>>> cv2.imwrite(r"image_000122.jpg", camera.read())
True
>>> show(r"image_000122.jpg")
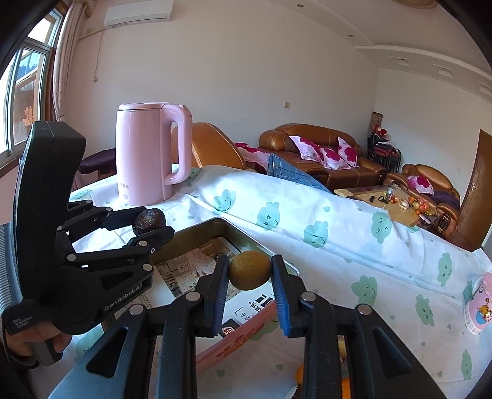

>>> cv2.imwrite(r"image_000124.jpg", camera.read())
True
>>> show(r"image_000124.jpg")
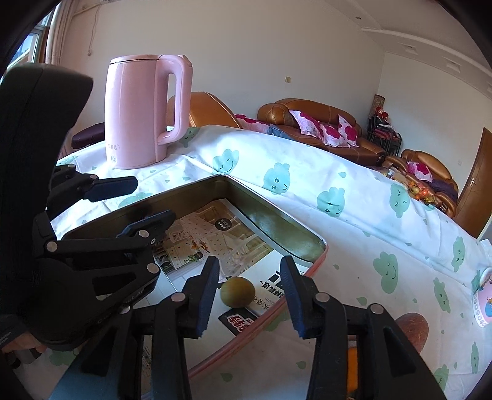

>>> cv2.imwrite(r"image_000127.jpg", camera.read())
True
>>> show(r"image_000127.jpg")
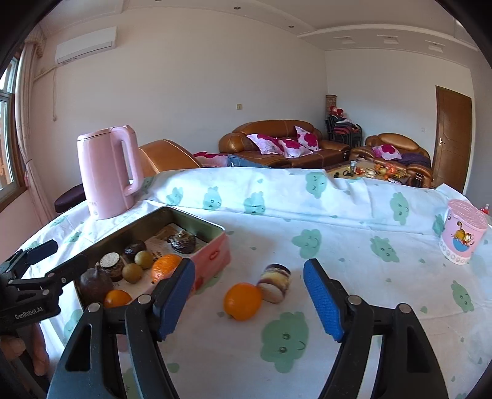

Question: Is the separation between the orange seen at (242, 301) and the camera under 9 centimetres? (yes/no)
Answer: no

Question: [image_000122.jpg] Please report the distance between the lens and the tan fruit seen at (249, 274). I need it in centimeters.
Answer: 10.4 centimetres

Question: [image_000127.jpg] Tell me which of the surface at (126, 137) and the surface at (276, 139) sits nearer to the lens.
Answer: the surface at (126, 137)

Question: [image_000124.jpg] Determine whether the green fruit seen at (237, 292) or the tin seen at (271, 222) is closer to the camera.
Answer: the green fruit

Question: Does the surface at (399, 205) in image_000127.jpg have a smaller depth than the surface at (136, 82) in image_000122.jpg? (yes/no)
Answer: yes

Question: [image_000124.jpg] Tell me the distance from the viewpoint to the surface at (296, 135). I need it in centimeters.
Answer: 178.2 centimetres

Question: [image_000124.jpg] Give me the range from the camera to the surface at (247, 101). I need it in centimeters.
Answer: 208.3 centimetres

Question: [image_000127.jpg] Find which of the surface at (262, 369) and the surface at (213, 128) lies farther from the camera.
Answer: the surface at (213, 128)

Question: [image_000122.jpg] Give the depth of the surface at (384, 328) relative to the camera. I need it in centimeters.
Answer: 4.7 centimetres

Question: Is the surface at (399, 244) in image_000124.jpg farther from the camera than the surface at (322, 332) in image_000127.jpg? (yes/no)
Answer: yes

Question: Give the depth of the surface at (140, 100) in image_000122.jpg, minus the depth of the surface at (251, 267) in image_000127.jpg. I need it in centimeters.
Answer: 130.7 centimetres

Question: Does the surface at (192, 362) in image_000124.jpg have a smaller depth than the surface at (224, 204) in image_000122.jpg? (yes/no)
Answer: yes

